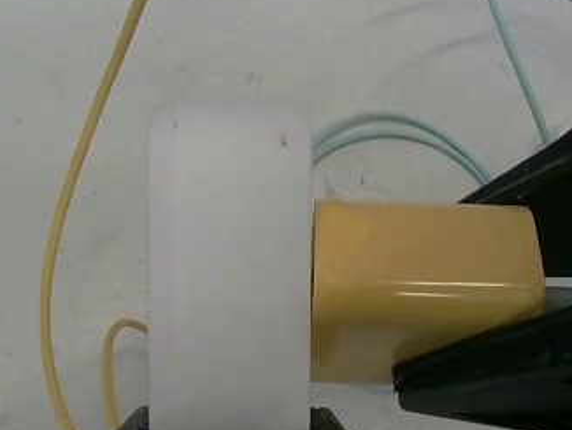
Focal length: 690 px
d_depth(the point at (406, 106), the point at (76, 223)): 52 mm
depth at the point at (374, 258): 126 mm
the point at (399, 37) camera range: 351 mm
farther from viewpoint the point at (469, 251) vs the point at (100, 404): The point at (100, 404)
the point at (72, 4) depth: 315 mm
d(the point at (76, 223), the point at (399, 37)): 181 mm
